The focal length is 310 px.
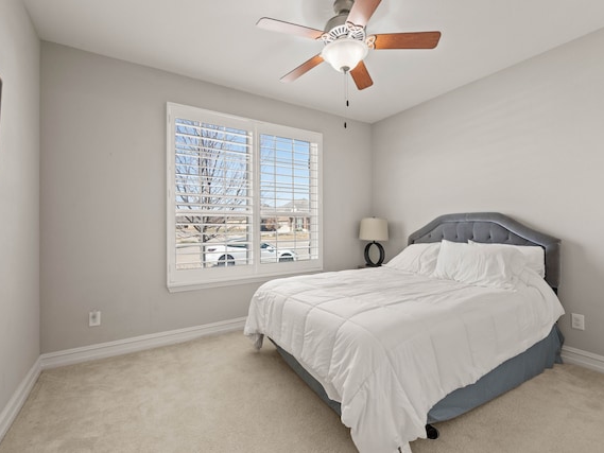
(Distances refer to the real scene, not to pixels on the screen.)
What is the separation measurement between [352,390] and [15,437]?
189 centimetres

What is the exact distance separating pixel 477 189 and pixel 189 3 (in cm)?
313

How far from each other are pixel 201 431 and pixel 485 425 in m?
1.63

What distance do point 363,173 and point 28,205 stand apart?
375 centimetres

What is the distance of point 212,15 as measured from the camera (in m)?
2.30

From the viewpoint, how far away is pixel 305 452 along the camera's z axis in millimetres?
1563

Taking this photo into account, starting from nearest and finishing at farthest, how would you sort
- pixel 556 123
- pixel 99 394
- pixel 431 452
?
1. pixel 431 452
2. pixel 99 394
3. pixel 556 123

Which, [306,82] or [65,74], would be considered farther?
[306,82]

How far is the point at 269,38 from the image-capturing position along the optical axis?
257cm

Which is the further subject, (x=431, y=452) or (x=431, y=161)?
(x=431, y=161)

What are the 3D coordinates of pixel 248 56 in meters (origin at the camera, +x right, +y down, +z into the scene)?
(-0.49, -1.57, 2.84)

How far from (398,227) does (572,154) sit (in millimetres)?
2014

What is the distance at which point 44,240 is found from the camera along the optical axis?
259cm

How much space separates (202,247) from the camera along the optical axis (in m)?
3.24

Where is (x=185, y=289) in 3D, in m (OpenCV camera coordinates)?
(-1.19, 0.64, 3.18)

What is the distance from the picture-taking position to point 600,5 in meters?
2.13

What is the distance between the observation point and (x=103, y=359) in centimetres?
274

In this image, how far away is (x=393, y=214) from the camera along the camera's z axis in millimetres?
4267

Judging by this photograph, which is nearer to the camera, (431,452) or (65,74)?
(431,452)

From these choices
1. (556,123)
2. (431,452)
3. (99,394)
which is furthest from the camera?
(556,123)

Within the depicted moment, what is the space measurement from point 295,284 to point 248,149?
5.90 ft

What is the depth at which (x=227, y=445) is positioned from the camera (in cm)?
163

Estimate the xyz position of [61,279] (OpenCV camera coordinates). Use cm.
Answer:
(-204, 45, 265)
